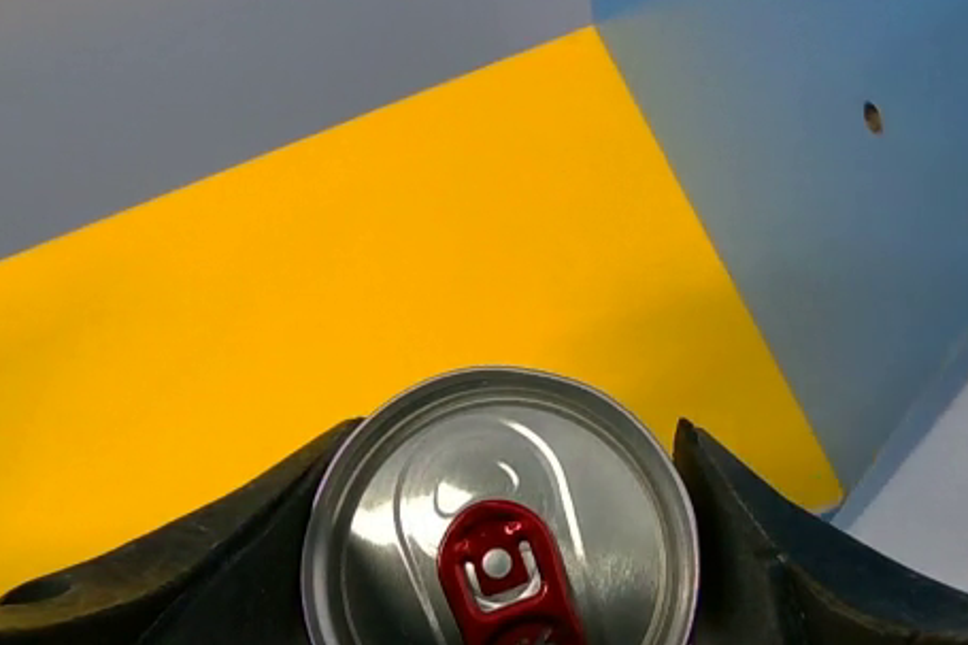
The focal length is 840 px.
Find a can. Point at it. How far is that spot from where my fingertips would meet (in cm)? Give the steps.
Where the fingertips would meet: pixel (518, 442), depth ≈ 14.9 cm
Can: pixel (501, 554), depth ≈ 10.5 cm
Forward = object depth - fingertip depth = 10.5 - 14.9 = -4.4 cm
Right of the fingertips ≈ -0.1 cm
Down from the fingertips ≈ 0.9 cm
Distance = √(forward² + right² + down²) = √((-4.4)² + (-0.1)² + 0.9²) = 4.5 cm
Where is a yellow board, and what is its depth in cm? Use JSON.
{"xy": [56, 401], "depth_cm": 28.9}
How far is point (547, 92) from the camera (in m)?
0.31
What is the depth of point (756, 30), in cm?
17.2
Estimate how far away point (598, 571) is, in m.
0.11
